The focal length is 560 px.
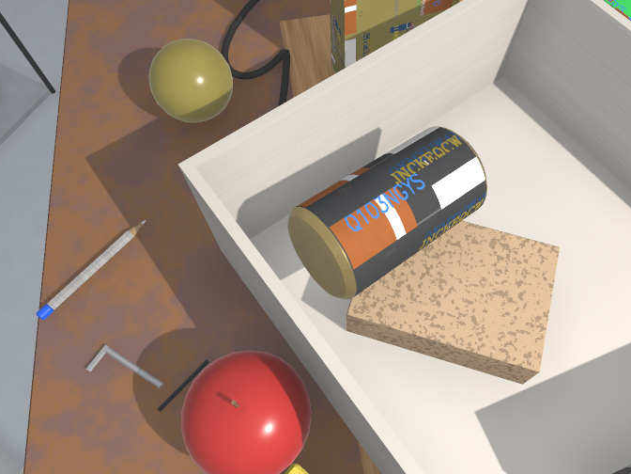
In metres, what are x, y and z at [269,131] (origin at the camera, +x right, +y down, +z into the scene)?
(-0.028, -0.065, 0.346)

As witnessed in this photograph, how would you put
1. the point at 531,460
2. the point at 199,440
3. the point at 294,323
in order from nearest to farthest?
the point at 294,323 → the point at 199,440 → the point at 531,460

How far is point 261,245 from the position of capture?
433 millimetres

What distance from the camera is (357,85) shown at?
1.197 ft

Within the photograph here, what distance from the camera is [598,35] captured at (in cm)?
38.2

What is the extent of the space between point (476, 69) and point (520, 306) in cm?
20.6

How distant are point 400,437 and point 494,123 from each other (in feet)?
0.894

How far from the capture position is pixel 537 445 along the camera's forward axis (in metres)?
0.358

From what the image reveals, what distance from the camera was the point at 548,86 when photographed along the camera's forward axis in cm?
45.1

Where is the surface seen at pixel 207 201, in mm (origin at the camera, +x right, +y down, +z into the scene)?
(-61, -20, 317)

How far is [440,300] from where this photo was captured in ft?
1.194

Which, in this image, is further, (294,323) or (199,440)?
(199,440)

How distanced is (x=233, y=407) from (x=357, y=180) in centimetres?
15.0

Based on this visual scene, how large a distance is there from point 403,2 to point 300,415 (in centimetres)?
30.7

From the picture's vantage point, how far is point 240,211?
0.397 m

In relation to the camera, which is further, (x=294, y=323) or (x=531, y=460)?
(x=531, y=460)

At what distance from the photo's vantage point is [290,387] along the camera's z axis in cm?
32.9
